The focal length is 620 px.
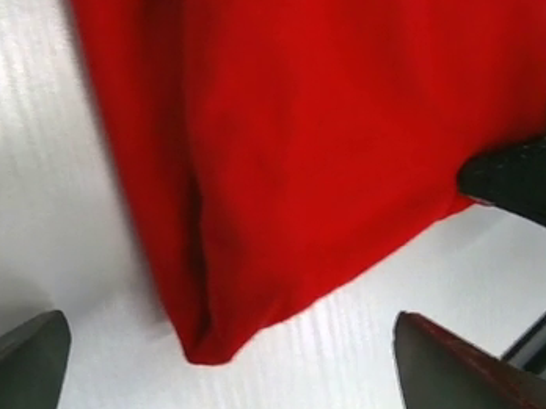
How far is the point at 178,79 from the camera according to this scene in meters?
0.152

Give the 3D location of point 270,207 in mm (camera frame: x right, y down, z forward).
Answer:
(-1, 1, 163)

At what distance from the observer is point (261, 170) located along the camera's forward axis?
0.157m

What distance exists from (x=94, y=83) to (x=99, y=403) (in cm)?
8.4

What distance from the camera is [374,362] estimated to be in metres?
0.253

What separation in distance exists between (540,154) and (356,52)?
0.097 m

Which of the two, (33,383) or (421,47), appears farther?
(421,47)

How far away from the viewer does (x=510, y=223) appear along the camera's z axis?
0.321 m

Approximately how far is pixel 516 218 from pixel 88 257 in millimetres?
244

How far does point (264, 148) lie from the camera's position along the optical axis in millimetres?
156

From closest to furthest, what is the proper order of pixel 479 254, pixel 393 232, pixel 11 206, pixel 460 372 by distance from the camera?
pixel 460 372 < pixel 11 206 < pixel 393 232 < pixel 479 254

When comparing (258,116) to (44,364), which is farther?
(258,116)

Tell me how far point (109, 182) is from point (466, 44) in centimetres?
13.2

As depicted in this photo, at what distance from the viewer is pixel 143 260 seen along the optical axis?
16.3 cm

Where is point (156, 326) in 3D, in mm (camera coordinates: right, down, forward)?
(-34, 35, 170)

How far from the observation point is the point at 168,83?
0.498ft

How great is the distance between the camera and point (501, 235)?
31.5 cm

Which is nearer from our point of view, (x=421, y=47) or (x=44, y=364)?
(x=44, y=364)

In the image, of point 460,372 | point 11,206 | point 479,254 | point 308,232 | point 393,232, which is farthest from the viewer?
point 479,254

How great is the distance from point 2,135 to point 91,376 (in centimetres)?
6.7

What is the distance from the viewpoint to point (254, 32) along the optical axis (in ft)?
0.476

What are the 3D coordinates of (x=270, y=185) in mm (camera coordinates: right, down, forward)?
(-1, -4, 161)
